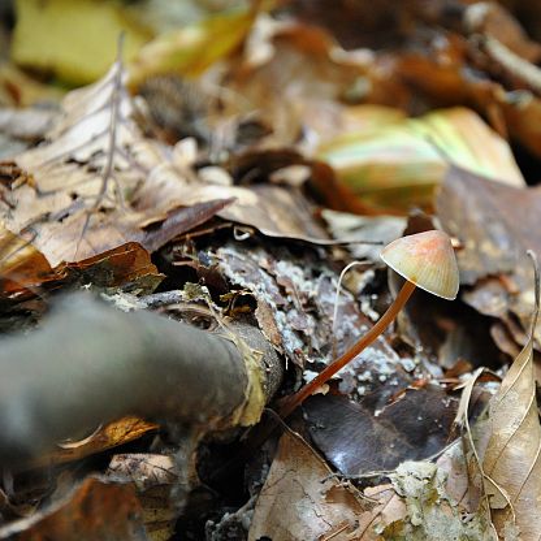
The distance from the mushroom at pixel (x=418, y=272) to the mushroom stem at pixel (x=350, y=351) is 2.3cm.
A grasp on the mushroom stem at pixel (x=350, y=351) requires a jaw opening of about 0.2cm.
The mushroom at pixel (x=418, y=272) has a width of 1.6cm.
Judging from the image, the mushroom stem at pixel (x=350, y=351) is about 3.8cm long.
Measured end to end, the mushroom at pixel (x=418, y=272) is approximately 4.8cm.
